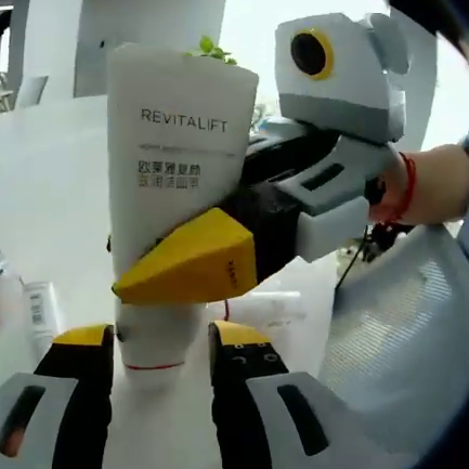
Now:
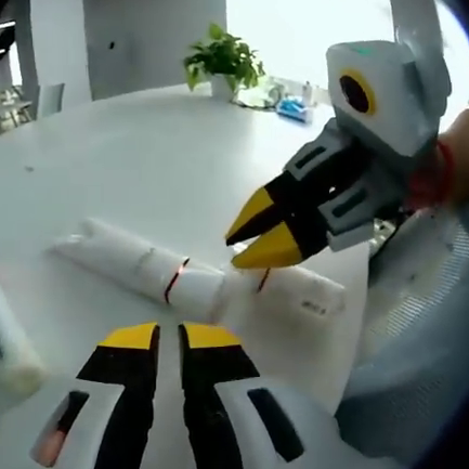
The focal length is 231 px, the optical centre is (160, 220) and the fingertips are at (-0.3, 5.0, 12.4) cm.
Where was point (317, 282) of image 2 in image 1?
[285, 302]
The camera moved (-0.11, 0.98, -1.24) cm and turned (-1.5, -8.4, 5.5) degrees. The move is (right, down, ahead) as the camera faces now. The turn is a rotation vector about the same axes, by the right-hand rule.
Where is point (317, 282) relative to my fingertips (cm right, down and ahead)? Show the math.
In image 1: (285, 302)
Lens distortion: too large to triangulate
Depth by eye ≈ 16.1 cm
Right of the camera ≈ 13.8 cm
Down from the camera ≈ 5.4 cm
Offset = (right, down, depth) - fingertips = (13.8, 5.4, 16.1) - (-0.3, 5.0, 12.4) = (14.1, 0.4, 3.7) cm
Would the fingertips close on that exact spot? no
